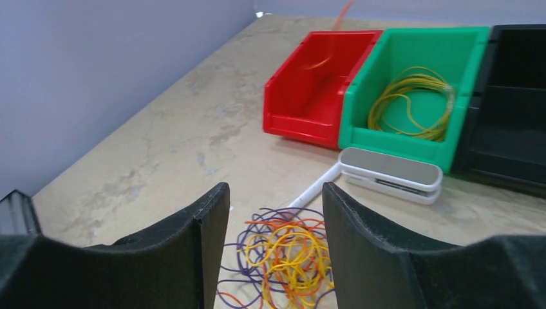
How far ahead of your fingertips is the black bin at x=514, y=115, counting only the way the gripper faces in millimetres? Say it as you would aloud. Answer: One hundred fifty-nine millimetres.
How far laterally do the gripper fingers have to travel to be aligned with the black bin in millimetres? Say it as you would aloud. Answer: Right: two hundred seventy-eight millimetres.
